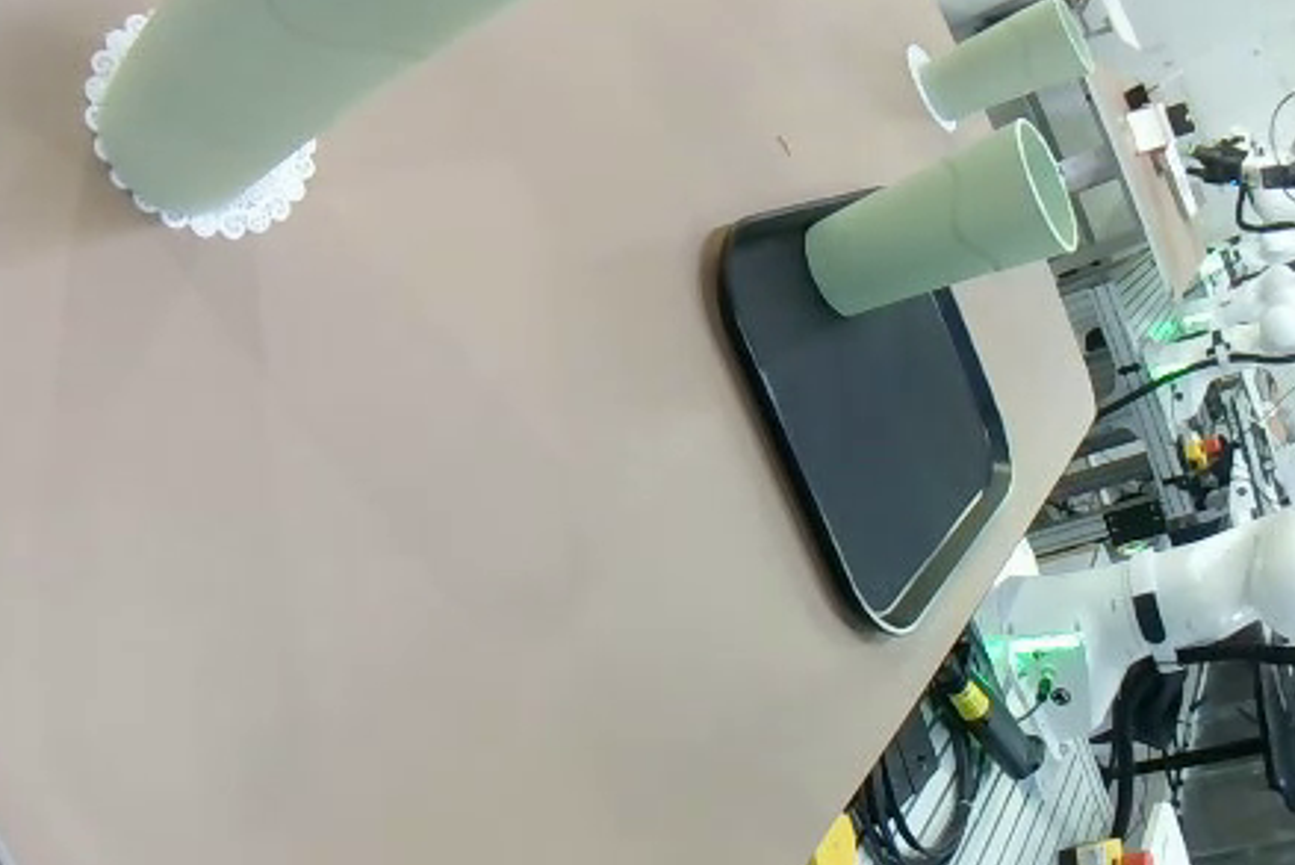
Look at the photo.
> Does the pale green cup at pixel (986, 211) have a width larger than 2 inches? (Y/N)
Y.
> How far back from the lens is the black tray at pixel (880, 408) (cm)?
70.8 centimetres.
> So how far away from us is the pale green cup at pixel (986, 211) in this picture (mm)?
582 millimetres.
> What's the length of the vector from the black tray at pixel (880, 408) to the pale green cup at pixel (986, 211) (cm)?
16.7 centimetres.
